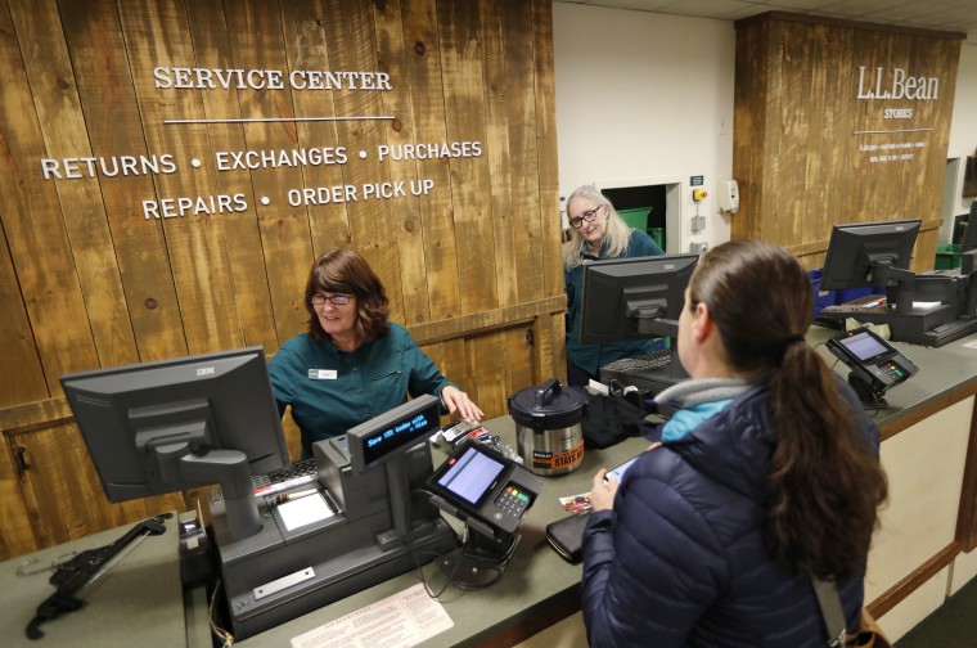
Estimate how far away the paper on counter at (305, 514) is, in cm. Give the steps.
Opposite edges: (281, 519), (328, 502)
Real size ≈ 11.8 cm
Size in pixels = √((328 − 281)² + (519 − 502)²) = 50 px
Focal length ≈ 550 px
Distance from the camera = focal length × real size ÷ size in pixels = 550 × 11.8 ÷ 50 = 129.8 cm
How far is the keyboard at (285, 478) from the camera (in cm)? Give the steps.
Opposite edges: (254, 488), (316, 468)
Real size ≈ 17.7 cm
Size in pixels = √((316 − 254)² + (488 − 468)²) = 65 px
Distance from the camera = focal length × real size ÷ size in pixels = 550 × 17.7 ÷ 65 = 149.8 cm
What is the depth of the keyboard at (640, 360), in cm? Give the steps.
Opposite edges: (600, 370), (670, 354)
Real size ≈ 27.5 cm
Size in pixels = √((670 − 600)² + (370 − 354)²) = 72 px
Distance from the camera = focal length × real size ÷ size in pixels = 550 × 27.5 ÷ 72 = 210.1 cm
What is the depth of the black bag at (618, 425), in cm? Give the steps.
Opposite edges: (582, 420), (644, 420)
Real size ≈ 20.9 cm
Size in pixels = 644 − 582 = 62 px
Distance from the camera = focal length × real size ÷ size in pixels = 550 × 20.9 ÷ 62 = 185.4 cm
